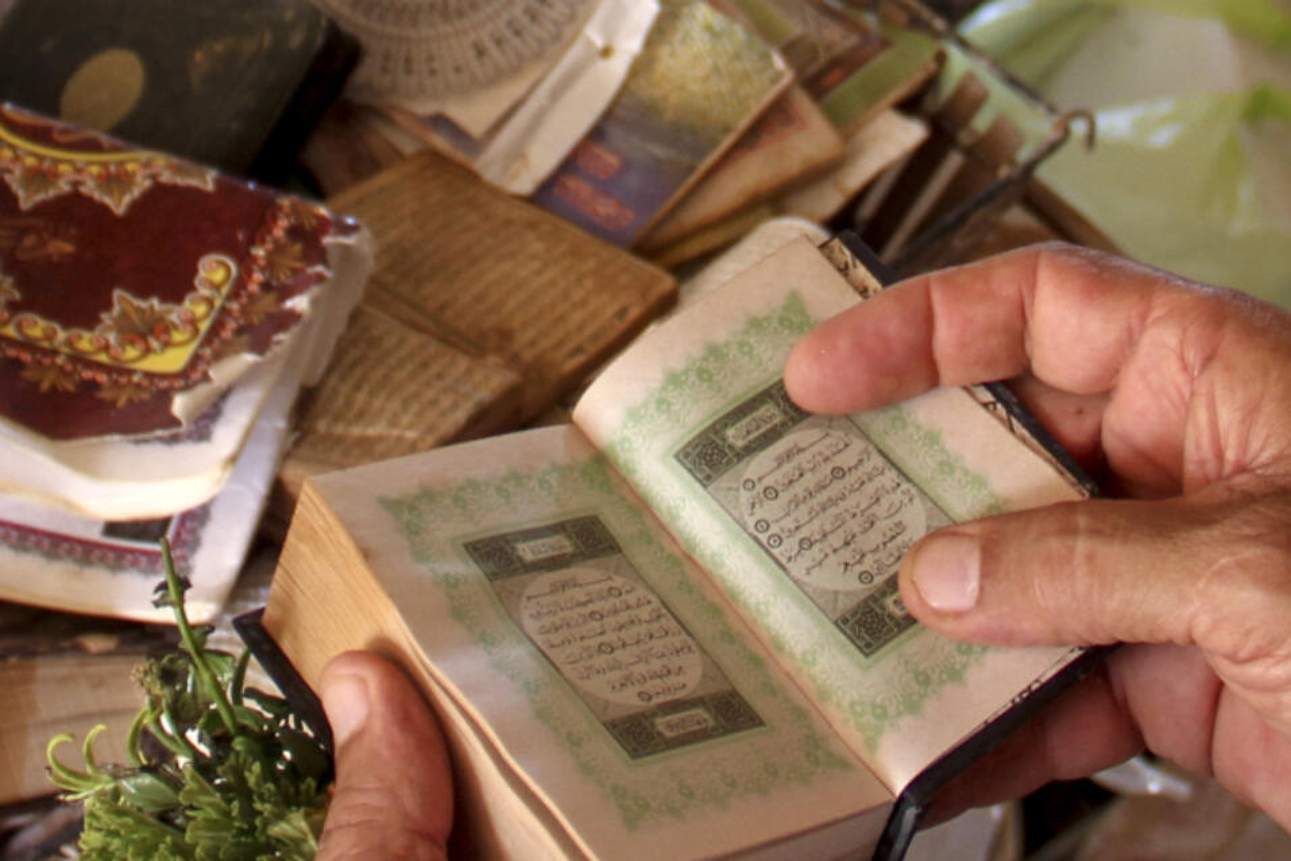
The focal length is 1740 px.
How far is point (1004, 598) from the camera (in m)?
0.33
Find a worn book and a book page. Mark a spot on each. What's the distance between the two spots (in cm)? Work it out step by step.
Worn book: pixel (680, 629), depth ≈ 33.3 cm
Book page: pixel (594, 651), depth ≈ 31.9 cm
Offset across the image ≈ 1.5 cm
Depth offset = 33.3 - 31.9 = 1.4 cm
Total distance = √(offset across the image² + depth offset²) = √(1.5² + 1.4²) = 2.1 cm
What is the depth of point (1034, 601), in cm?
32.7
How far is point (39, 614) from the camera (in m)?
0.41
